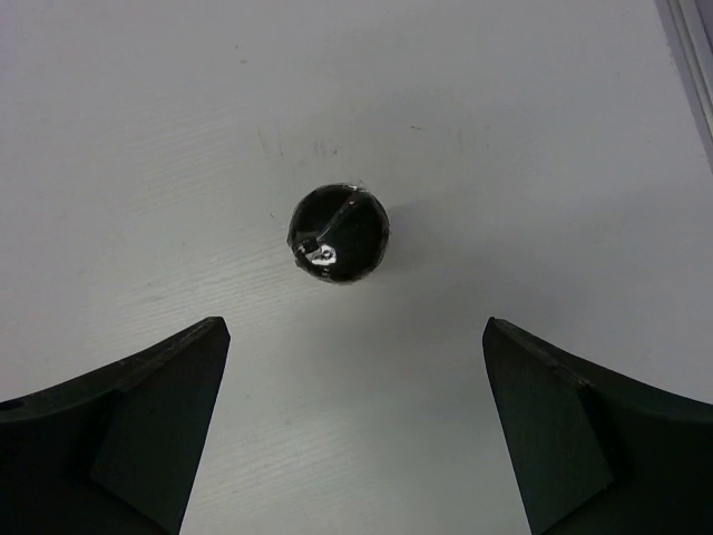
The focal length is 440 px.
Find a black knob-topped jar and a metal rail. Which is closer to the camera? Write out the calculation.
Black knob-topped jar: at (340, 234), depth ≈ 17.4 cm
Metal rail: at (693, 46), depth ≈ 29.1 cm
Compare the depths: 17.4 < 29.1
Closer to the camera: black knob-topped jar
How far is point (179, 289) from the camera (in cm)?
27.8
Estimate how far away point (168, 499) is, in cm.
10.4
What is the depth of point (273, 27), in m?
0.285
